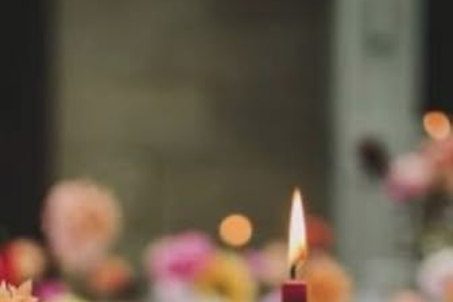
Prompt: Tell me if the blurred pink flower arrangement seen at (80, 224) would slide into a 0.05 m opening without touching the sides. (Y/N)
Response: N

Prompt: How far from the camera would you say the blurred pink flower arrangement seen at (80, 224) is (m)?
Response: It's about 4.29 m away.

